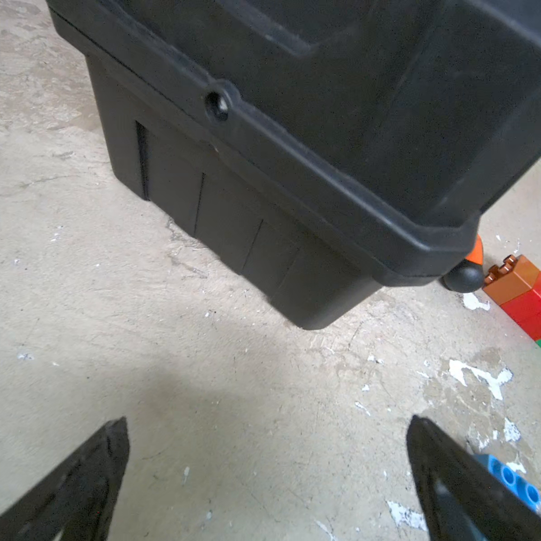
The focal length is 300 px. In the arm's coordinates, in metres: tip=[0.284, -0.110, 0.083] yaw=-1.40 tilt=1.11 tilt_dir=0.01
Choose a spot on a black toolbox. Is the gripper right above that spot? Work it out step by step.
Black toolbox: at (309, 140)
Where the gripper would land: (226, 458)
Offset right in the image ≈ -0.001 m
Offset up in the image ≈ 0.082 m
Image right, in the arm's axes = (cos(yaw), sin(yaw)) = (cos(-1.40), sin(-1.40)) = (0.170, -0.985)
Image up, in the arm's axes = (-sin(yaw), cos(yaw)) = (0.985, 0.170)
Move = offset right × image right + offset up × image up = -0.001 × (0.170, -0.985) + 0.082 × (0.985, 0.170) = (0.081, 0.015) m
Target = tip + move = (0.284, -0.110) + (0.081, 0.015) = (0.365, -0.095) m
Length of the move = √(0.081² + 0.015²) = 0.082 m
Lined up (within 0.02 m)? 0.082 ≥ 0.02, so no
